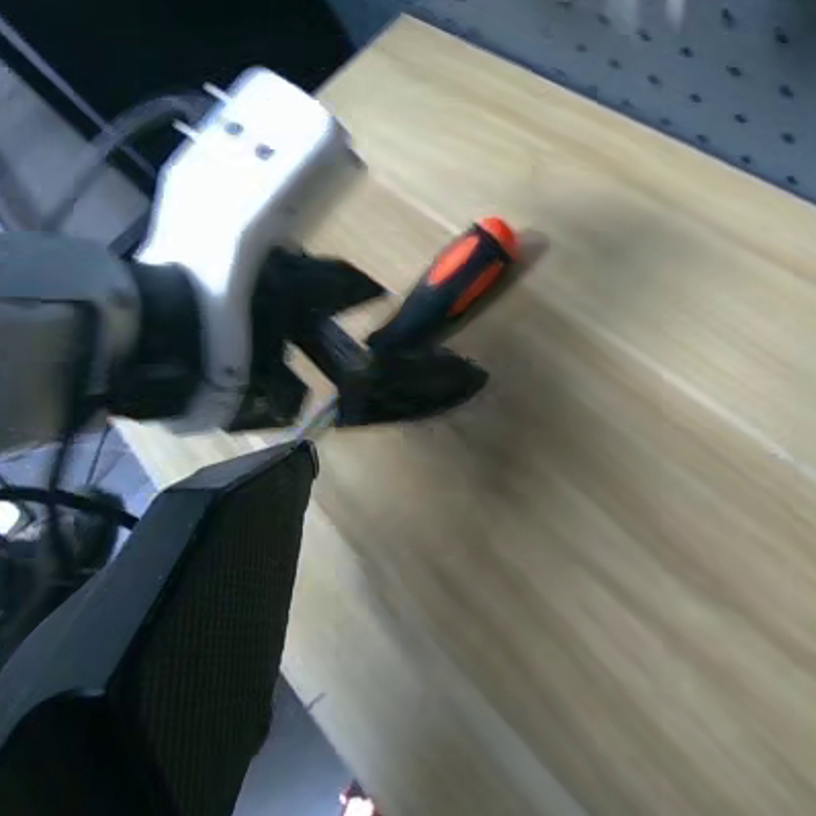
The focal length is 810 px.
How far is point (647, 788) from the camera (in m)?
0.266
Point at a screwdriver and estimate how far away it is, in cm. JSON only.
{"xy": [475, 262], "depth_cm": 37.0}
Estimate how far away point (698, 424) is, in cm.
31.9
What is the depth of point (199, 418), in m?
0.288
